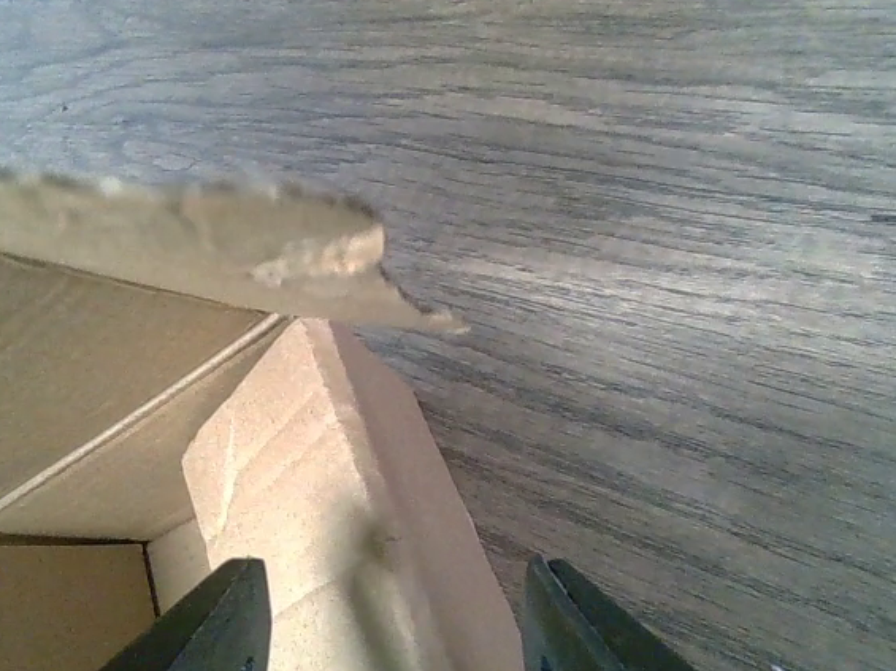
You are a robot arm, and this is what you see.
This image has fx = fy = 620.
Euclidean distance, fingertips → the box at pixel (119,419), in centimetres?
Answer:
about 6.8 cm
